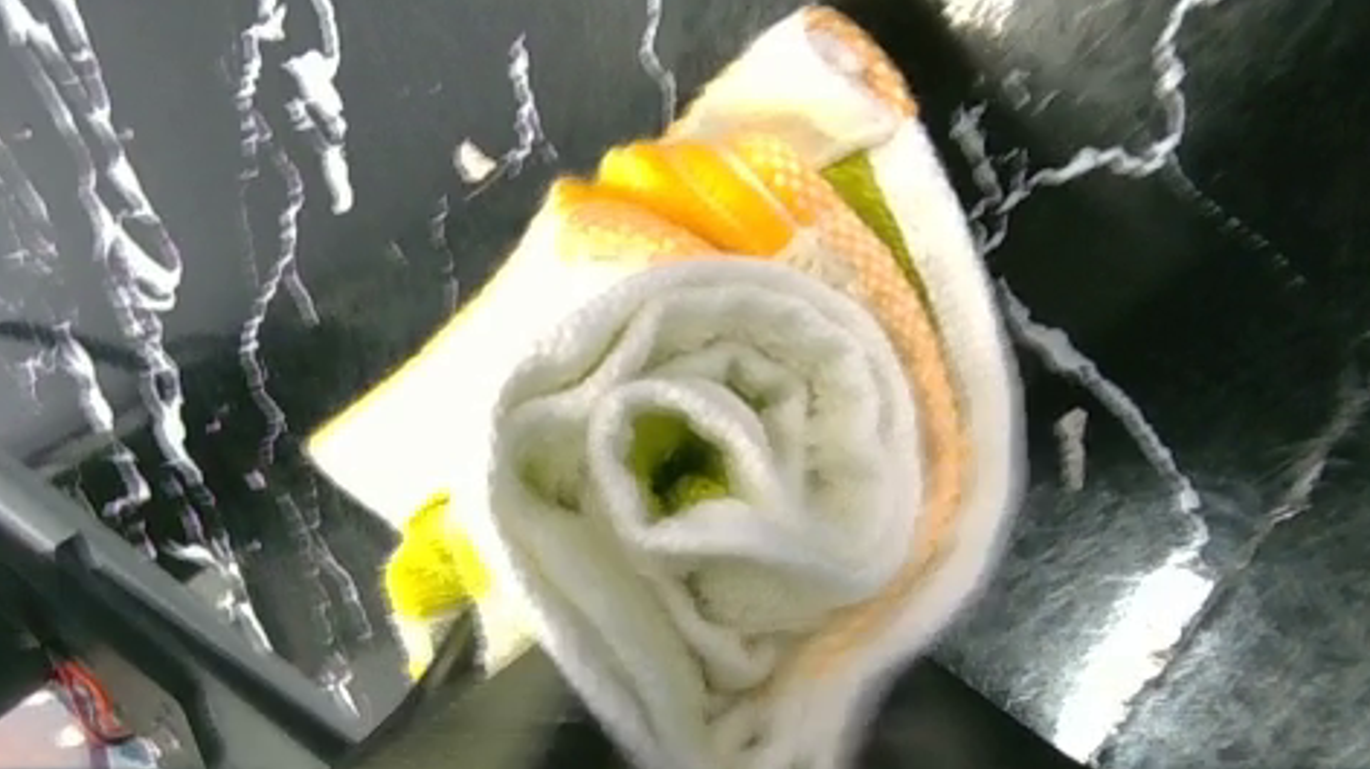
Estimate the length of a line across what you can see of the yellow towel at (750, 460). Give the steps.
Actual span ≈ 5.8 cm
Edge pixels: (523, 241), (932, 636)
Span in pixels = sqrt((932 - 523)^2 + (636 - 241)^2) = 569 px
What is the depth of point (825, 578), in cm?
10.0
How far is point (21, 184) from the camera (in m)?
0.245
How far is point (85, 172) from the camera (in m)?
0.226
